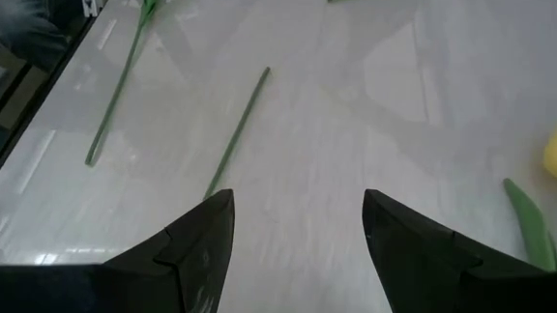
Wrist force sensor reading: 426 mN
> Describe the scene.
Two dark gripper fingers reach over a glossy, pale surface with thin green stems lying on the left. At the right edge there is a green, leaf-like piece and part of something yellow. A dark area is visible past the table's edge at the upper left.
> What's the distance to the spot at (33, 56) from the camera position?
39.1in
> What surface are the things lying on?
A shiny, pale grey tabletop
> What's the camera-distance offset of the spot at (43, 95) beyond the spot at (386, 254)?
9.8in
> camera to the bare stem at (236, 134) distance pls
10.2in
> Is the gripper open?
Yes, its fingers are apart
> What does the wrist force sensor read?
The wrist force sensor reads 426 mN.
